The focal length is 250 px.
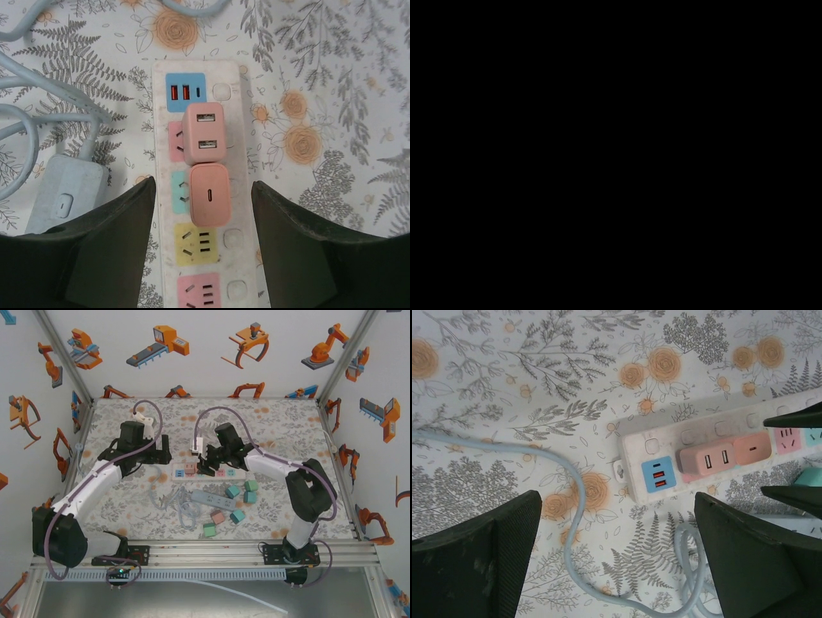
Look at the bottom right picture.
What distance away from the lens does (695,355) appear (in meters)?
0.304

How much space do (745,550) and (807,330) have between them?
1.255ft

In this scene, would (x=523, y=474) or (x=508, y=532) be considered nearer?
(x=508, y=532)

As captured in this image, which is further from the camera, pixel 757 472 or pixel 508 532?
pixel 757 472

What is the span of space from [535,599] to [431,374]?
26.6cm

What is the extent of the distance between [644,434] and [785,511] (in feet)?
0.773

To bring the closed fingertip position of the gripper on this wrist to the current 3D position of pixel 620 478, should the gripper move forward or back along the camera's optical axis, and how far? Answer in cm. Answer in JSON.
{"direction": "forward", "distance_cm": 14.1}

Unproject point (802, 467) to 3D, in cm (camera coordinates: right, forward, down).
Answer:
(26.0, 34.2, 0.4)

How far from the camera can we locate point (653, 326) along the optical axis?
29.2cm

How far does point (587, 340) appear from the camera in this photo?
279 mm

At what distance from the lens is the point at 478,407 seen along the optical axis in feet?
0.861

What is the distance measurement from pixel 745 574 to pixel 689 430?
20.3 cm

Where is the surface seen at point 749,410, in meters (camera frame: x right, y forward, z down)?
(0.157, 0.288, -0.062)

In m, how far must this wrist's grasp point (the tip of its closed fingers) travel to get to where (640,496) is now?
0.123

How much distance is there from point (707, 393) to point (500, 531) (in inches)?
11.33

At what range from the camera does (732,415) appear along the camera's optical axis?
284mm

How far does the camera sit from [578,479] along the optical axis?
0.884 feet

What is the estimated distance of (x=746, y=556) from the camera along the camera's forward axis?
0.286 feet

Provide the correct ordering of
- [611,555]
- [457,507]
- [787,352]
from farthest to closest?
[787,352] > [611,555] > [457,507]

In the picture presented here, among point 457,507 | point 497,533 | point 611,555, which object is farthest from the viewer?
point 611,555

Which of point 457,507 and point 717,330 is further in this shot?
point 717,330

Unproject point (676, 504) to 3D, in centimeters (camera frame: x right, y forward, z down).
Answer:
(7.7, 31.0, 5.0)

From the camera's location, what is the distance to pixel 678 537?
306 millimetres

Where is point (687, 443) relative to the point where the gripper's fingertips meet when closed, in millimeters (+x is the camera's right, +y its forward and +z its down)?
(78, 125, -41)

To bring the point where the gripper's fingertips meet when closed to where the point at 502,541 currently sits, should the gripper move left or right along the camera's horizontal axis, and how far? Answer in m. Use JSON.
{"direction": "left", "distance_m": 0.047}

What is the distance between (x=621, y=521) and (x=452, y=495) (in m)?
0.186

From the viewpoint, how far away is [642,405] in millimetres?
295
